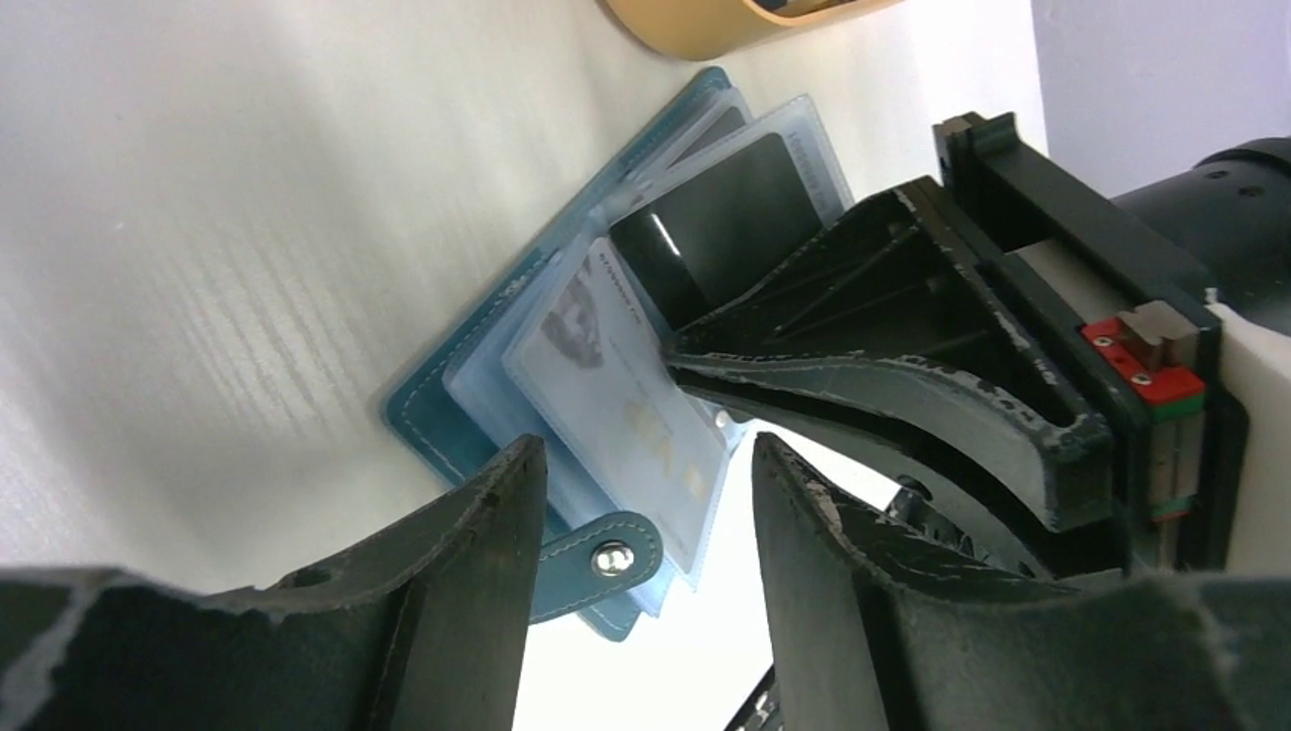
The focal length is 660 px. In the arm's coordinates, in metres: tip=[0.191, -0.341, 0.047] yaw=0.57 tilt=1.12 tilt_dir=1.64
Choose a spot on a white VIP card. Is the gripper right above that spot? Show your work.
White VIP card: at (638, 430)
Spot straight below the gripper: (581, 443)
Gap right in the picture ≈ 0.021 m
Gap up in the picture ≈ 0.002 m
Picture right, in the arm's axes = (cos(yaw), sin(yaw)) = (cos(0.57), sin(0.57)) = (0.842, 0.540)
Picture up, in the arm's axes = (-sin(yaw), cos(yaw)) = (-0.540, 0.842)
Move = gap right × picture right + gap up × picture up = 0.021 × (0.842, 0.540) + 0.002 × (-0.540, 0.842) = (0.017, 0.013) m
New position = tip + move = (0.191, -0.341) + (0.017, 0.013) = (0.208, -0.328) m
Length of the move = √(0.017² + 0.013²) = 0.021 m
Lined up (within 0.02 m)? 0.021 ≥ 0.02, so no
